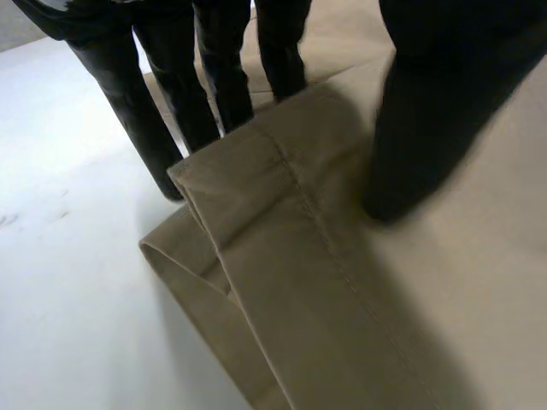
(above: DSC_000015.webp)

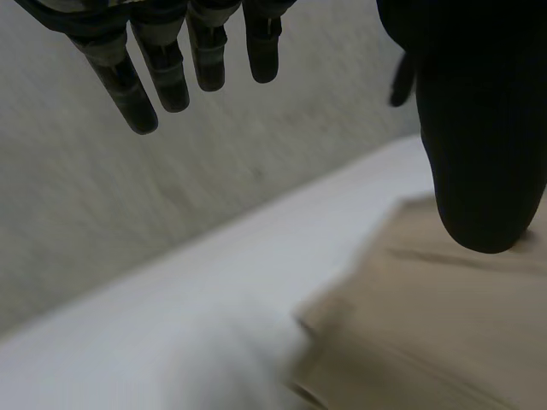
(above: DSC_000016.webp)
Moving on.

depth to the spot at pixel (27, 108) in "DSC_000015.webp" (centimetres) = 45.7
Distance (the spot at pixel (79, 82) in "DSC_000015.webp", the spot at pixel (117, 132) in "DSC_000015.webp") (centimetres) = 15.9
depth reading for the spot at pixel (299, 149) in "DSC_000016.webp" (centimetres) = 76.2
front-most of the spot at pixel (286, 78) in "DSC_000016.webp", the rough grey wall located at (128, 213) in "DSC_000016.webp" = rough grey wall located at (128, 213) in "DSC_000016.webp"
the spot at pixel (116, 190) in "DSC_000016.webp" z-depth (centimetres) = 59.1
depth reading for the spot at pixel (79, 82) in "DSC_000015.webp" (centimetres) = 48.0
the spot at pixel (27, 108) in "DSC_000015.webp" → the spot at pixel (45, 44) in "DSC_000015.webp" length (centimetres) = 20.9
